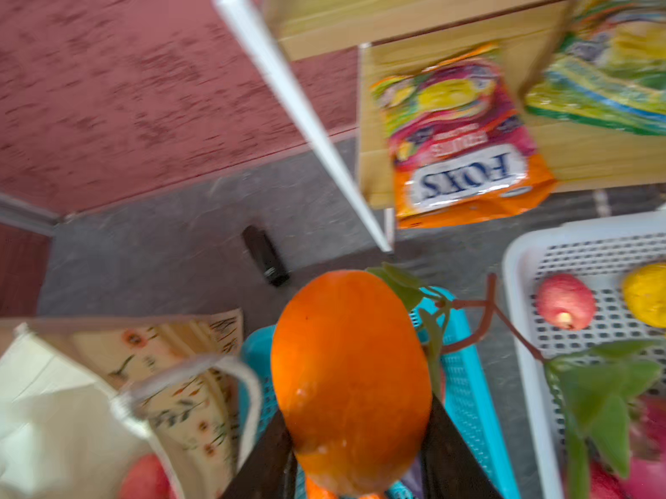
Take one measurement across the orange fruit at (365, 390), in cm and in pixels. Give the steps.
Actual size ≈ 4.3 cm
Opposite edges: (279, 406), (430, 379)
Size in pixels = sqrt((430 - 279)^2 + (406 - 379)^2) = 153 px
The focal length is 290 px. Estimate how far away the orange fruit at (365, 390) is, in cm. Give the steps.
Distance from the camera = focal length * actual size / size in pixels = 290 * 4.3 / 153 = 8.2 cm
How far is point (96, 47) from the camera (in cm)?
35.5
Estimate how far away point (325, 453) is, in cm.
7.3
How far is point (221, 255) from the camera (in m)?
0.52
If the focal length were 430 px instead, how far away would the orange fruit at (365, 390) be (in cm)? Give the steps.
Distance from the camera = focal length * actual size / size in pixels = 430 * 4.3 / 153 = 12.1 cm
